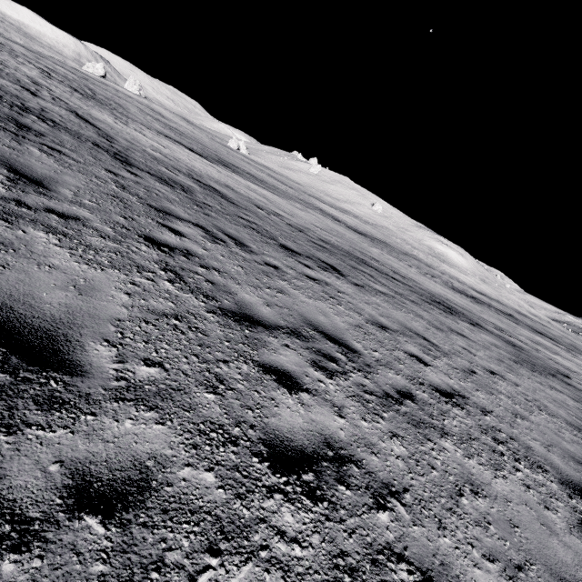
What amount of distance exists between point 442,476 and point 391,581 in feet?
5.41

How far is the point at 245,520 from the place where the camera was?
1.86 metres

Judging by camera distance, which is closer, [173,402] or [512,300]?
[173,402]

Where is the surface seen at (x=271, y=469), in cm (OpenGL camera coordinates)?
(-15, -140, -227)

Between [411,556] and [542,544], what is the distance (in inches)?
80.6

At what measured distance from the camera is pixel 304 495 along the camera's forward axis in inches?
87.4

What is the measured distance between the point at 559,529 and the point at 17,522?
5214mm

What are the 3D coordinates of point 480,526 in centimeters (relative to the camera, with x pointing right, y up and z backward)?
(187, -232, -287)

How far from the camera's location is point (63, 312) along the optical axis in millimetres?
2623

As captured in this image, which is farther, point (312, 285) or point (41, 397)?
point (312, 285)

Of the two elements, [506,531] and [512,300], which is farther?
[512,300]

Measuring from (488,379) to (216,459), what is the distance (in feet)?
26.1

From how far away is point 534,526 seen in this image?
327 cm

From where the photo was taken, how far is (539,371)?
1205 centimetres

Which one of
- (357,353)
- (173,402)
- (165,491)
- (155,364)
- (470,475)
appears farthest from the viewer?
(357,353)

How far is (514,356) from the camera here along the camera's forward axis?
488 inches

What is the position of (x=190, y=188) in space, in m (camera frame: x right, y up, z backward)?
(-3.70, 3.77, -10.72)

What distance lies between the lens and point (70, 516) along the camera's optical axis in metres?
1.47

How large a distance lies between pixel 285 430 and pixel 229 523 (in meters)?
0.97

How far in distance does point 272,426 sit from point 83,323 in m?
1.95

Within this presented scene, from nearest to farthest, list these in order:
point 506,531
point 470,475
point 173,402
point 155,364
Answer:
point 173,402, point 155,364, point 506,531, point 470,475

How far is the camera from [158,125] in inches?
1278

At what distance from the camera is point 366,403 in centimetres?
382
